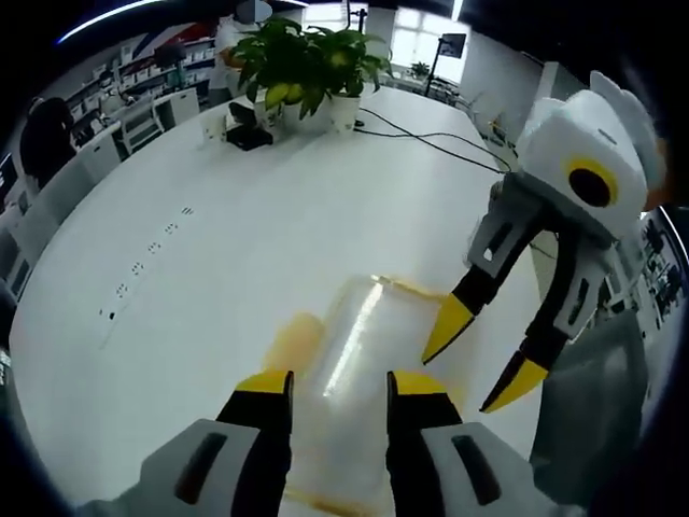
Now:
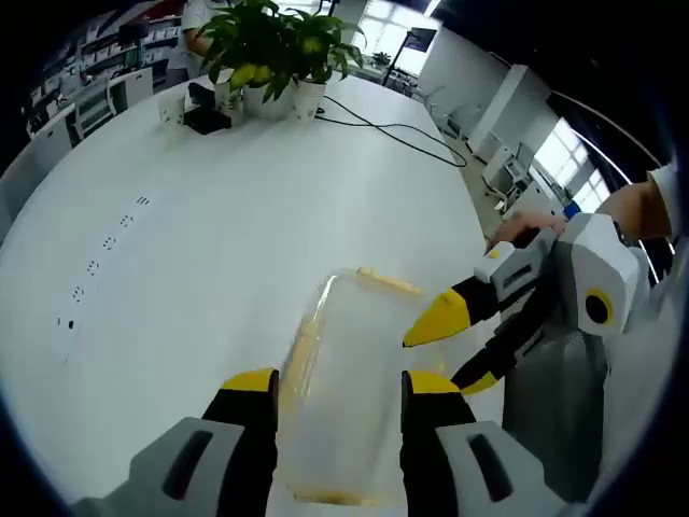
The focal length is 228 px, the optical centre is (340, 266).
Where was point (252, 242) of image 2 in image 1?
[286, 250]
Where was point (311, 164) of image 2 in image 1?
[348, 176]
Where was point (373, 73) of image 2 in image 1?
[414, 84]
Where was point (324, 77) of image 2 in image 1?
[357, 90]
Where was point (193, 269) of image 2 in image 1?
[228, 273]
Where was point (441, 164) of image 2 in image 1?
[484, 171]
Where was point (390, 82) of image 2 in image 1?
[432, 92]
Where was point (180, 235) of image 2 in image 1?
[219, 242]
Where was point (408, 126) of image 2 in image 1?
[450, 135]
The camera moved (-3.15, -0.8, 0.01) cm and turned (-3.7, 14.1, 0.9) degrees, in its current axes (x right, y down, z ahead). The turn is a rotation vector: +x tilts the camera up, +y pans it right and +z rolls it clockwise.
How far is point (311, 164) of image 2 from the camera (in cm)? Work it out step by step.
In image 1: (348, 176)
Lens distortion: too large to triangulate
Depth: about 37.3 cm
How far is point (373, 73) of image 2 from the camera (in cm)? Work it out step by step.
In image 1: (414, 84)
Lens distortion: too large to triangulate
Depth: about 242.6 cm
